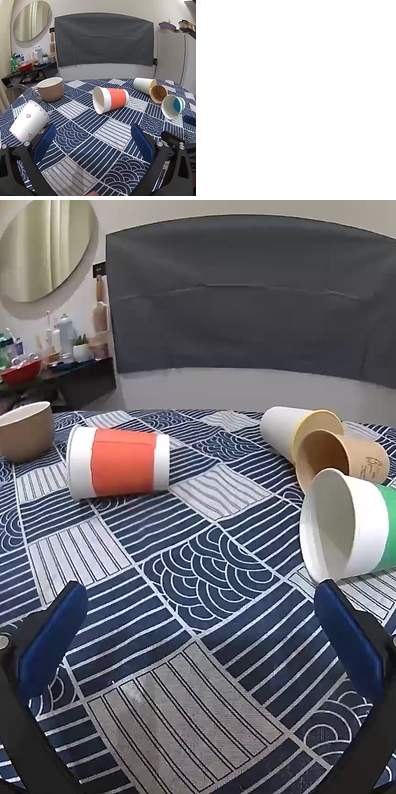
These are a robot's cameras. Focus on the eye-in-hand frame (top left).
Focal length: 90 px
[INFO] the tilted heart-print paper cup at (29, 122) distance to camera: 14.8 cm
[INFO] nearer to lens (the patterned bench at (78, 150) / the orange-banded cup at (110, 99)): the patterned bench
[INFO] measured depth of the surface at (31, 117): 15.3 cm
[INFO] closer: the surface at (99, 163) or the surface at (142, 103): the surface at (99, 163)
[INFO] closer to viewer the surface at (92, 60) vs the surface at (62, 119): the surface at (62, 119)
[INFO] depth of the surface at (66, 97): 34.4 cm
